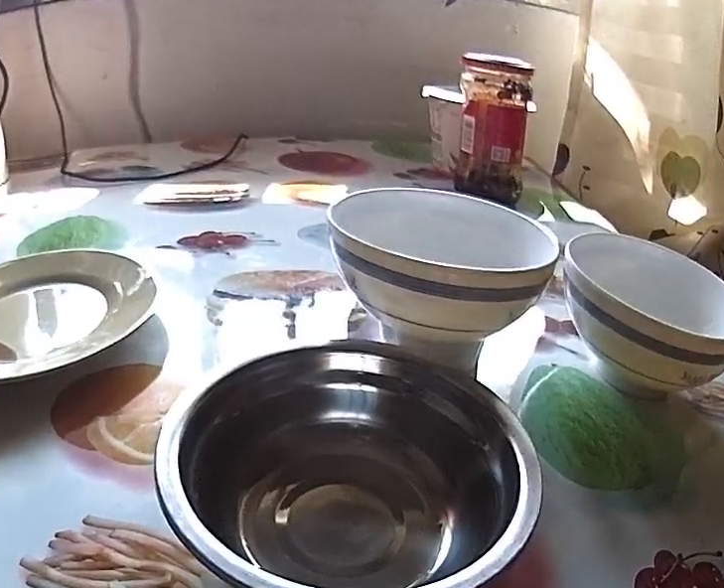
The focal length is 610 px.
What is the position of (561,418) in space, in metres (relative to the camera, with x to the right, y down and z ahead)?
(0.099, 0.055, 0.284)

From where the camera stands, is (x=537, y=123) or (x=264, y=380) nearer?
(x=264, y=380)

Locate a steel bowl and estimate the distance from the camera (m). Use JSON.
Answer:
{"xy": [351, 481], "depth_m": 0.227}

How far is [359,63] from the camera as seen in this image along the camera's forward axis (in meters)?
0.730

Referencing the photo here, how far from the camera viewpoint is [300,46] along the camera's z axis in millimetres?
715

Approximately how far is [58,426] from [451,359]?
184mm

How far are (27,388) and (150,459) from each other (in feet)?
0.288

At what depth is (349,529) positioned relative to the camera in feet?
0.683

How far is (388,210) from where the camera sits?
1.073 feet

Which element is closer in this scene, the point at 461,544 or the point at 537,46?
the point at 461,544

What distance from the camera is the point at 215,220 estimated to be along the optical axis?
46.7 cm

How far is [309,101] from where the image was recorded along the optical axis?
743 mm

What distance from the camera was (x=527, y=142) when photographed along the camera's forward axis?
77.9cm

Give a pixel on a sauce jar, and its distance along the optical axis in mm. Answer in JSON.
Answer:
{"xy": [495, 123], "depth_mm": 519}

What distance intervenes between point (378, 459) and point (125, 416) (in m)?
0.115

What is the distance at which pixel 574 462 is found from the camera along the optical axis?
0.846ft

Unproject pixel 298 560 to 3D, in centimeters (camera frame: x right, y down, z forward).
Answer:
(-2.0, 9.0, 19.3)

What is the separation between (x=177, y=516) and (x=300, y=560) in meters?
0.054

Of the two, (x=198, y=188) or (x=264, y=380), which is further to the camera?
(x=198, y=188)
